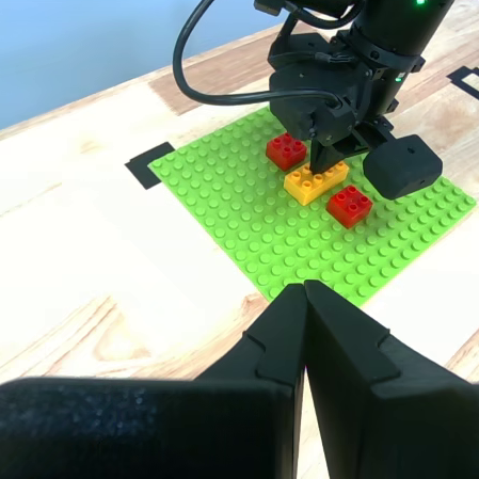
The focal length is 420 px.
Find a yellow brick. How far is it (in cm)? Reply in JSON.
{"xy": [305, 186], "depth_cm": 42.2}
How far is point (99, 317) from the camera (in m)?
0.346
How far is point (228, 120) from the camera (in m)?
0.505
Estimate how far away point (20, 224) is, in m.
0.393
